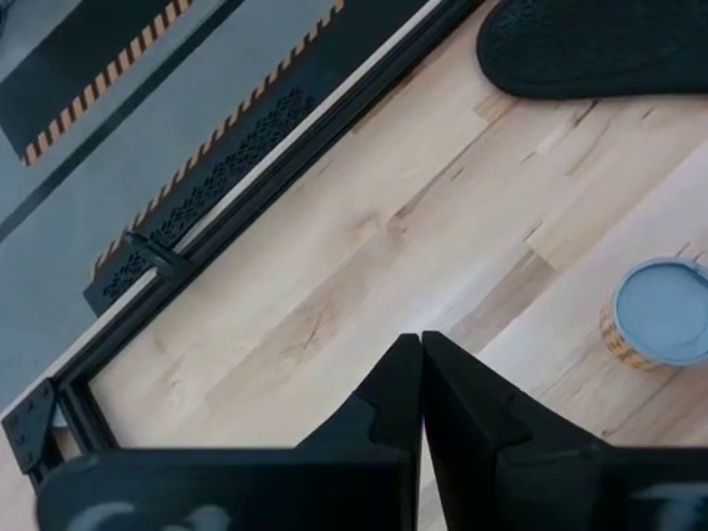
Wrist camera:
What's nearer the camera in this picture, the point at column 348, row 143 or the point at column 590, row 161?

point at column 590, row 161

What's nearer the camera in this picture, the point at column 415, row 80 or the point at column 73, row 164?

point at column 415, row 80

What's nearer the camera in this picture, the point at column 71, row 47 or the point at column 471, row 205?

point at column 471, row 205

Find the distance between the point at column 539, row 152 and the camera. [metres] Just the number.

0.385

